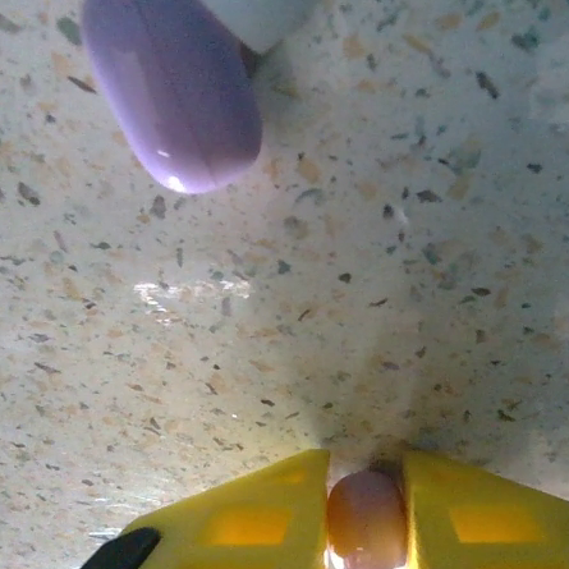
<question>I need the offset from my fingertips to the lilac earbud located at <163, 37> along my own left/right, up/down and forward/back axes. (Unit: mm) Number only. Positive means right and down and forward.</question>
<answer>(-19, -73, -18)</answer>
